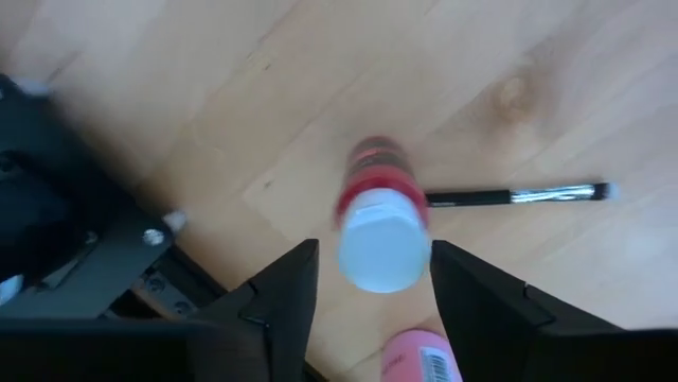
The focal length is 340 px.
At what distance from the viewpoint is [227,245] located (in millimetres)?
219

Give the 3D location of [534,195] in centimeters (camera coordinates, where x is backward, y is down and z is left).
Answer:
(-18.5, 0.1, -10.4)

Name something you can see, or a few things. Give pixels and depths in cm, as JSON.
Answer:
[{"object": "paintbrush", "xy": [513, 196], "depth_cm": 18.5}]

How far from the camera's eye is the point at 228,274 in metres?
0.23

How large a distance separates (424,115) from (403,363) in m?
0.14

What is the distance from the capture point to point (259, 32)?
17.5 cm

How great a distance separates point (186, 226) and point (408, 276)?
0.543 ft

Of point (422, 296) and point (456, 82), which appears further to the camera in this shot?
point (422, 296)

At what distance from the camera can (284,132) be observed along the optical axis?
191 millimetres

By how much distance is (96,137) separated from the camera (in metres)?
0.20

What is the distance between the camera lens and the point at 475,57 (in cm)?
17.0

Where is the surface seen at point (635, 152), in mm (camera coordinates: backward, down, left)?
(-177, -22, -153)

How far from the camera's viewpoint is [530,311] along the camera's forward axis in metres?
0.06

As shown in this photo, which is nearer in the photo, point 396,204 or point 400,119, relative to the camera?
point 396,204

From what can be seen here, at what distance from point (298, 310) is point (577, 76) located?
0.18m

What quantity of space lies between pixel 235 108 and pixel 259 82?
2.0 centimetres

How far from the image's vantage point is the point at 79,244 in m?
0.19

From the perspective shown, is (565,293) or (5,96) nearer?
(5,96)
